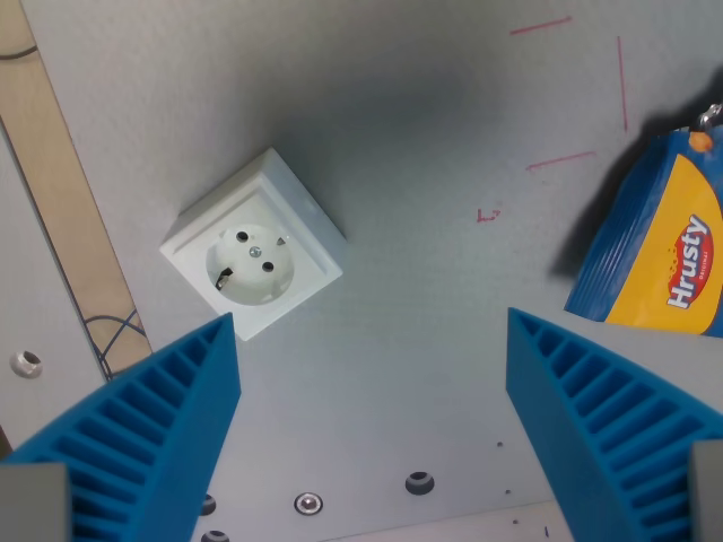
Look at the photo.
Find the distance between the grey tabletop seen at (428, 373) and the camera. 40.0 centimeters
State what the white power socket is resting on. The white power socket is resting on the grey surface.
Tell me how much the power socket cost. I can't tell the socket's price from this photo.
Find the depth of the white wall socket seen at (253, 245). 32.6 centimeters
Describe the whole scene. A grey surface with a few red marks is seen from above, with a white power socket on the left and a blue and yellow packet at the right edge. A strip of wood and some thin cable run along the left side. Two blue ribbed gripper fingers reach in from the lower corners.
